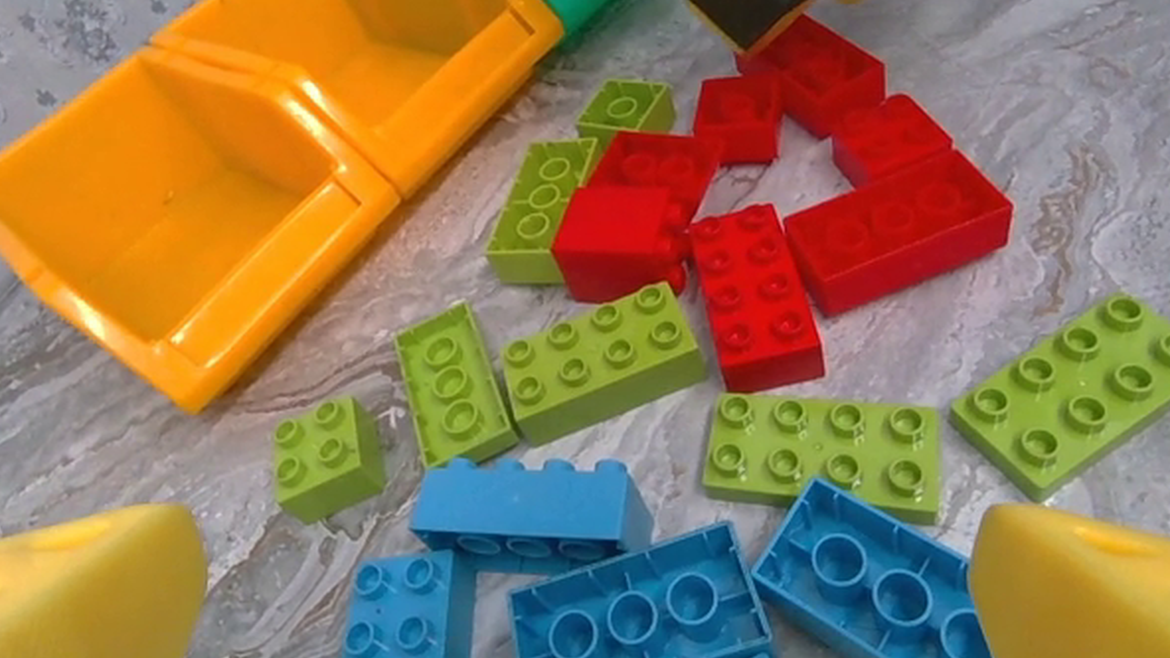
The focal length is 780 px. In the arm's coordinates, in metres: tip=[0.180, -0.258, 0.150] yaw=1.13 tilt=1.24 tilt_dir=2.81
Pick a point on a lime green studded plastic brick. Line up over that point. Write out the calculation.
Lime green studded plastic brick: pixel (1113, 370)
Spot straight below the gripper: below the image
Error right in the image ≈ 0.113 m
Error up in the image ≈ 0.086 m
Image right, in the arm's axes = (cos(yaw), sin(yaw)) = (cos(1.13), sin(1.13)) = (0.427, 0.904)
Image up, in the arm's axes = (-sin(yaw), cos(yaw)) = (-0.904, 0.427)
Move = error right * image right + error up * image up = 0.113 * (0.427, 0.904) + 0.086 * (-0.904, 0.427) = (-0.029, 0.139) m
New position = tip + move = (0.180, -0.258) + (-0.029, 0.139) = (0.151, -0.119) m
Distance to move = sqrt((-0.029)^2 + 0.139^2) = 0.142 m
Lined up before moving (within 0.02 m)? 0.142 >= 0.02, so no
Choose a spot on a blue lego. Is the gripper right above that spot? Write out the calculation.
Blue lego: pixel (872, 587)
Spot straight below the gripper: below the image
Error right in the image ≈ 0.037 m
Error up in the image ≈ 0.033 m
Image right, in the arm's axes = (cos(yaw), sin(yaw)) = (cos(1.13), sin(1.13)) = (0.427, 0.904)
Image up, in the arm's axes = (-sin(yaw), cos(yaw)) = (-0.904, 0.427)
Move = error right * image right + error up * image up = 0.037 * (0.427, 0.904) + 0.033 * (-0.904, 0.427) = (-0.014, 0.048) m
New position = tip + move = (0.180, -0.258) + (-0.014, 0.048) = (0.166, -0.210) m
Distance to move = sqrt((-0.014)^2 + 0.048^2) = 0.050 m
Lined up (within 0.02 m)? 0.050 >= 0.02, so no
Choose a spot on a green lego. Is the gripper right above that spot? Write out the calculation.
Green lego: pixel (771, 443)
Spot straight below the gripper: below the image
Error right in the image ≈ 0.019 m
Error up in the image ≈ 0.082 m
Image right, in the arm's axes = (cos(yaw), sin(yaw)) = (cos(1.13), sin(1.13)) = (0.427, 0.904)
Image up, in the arm's axes = (-sin(yaw), cos(yaw)) = (-0.904, 0.427)
Move = error right * image right + error up * image up = 0.019 * (0.427, 0.904) + 0.082 * (-0.904, 0.427) = (-0.066, 0.052) m
New position = tip + move = (0.180, -0.258) + (-0.066, 0.052) = (0.114, -0.206) m
Distance to move = sqrt((-0.066)^2 + 0.052^2) = 0.084 m
Lined up (within 0.02 m)? 0.084 >= 0.02, so no
